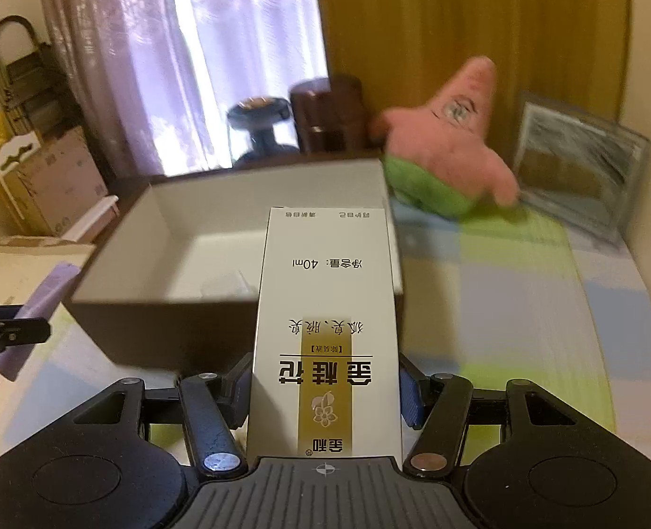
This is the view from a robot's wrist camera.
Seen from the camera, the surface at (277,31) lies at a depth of 1.22 metres.
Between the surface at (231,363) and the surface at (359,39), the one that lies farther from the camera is the surface at (359,39).
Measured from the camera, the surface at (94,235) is 1.42 metres away.
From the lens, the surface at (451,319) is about 0.37 metres away.
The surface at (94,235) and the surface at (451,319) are 1.64 metres apart.
